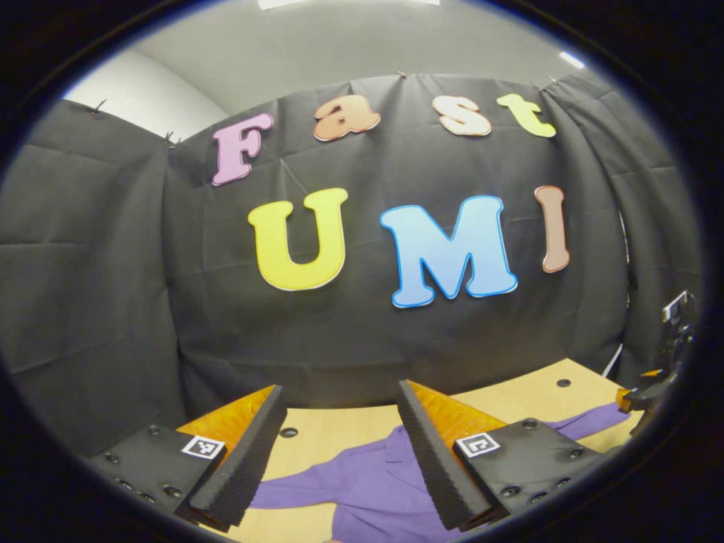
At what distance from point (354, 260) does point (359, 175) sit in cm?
34.9

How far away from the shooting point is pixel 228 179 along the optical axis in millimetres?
889

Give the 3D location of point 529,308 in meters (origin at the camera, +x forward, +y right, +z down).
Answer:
(0.694, 0.594, 0.139)

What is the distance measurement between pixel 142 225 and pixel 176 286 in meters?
0.413

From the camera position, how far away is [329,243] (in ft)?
2.541

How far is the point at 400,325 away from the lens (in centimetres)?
72.5

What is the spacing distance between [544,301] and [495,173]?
55.0cm

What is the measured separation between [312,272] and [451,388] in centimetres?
65.8

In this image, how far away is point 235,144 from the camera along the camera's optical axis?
0.902 meters

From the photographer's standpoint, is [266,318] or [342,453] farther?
[266,318]

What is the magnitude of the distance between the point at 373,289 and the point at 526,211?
63.9 cm

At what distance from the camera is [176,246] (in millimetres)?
874

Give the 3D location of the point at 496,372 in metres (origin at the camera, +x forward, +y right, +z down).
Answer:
(0.698, 0.494, 0.404)

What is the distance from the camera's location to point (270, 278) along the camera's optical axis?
0.788 meters

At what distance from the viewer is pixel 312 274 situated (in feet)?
2.534

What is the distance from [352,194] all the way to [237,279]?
0.546 meters

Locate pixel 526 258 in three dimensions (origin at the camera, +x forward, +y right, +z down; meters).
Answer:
(0.696, 0.575, -0.056)

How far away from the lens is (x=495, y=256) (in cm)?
70.4

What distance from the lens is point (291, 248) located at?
80.4 cm

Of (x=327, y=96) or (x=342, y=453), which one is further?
(x=327, y=96)

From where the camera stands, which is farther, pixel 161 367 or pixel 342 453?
pixel 161 367
